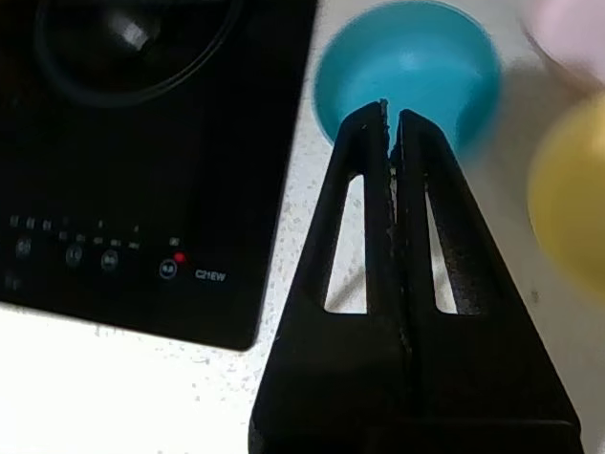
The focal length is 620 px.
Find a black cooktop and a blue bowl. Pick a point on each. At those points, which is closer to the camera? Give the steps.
Black cooktop: pixel (116, 144), depth ≈ 46.4 cm
Blue bowl: pixel (409, 56), depth ≈ 40.7 cm
Depths: 40.7 < 46.4
Closer: blue bowl
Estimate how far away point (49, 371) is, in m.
0.424
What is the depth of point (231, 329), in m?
0.397
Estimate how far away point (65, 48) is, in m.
0.505
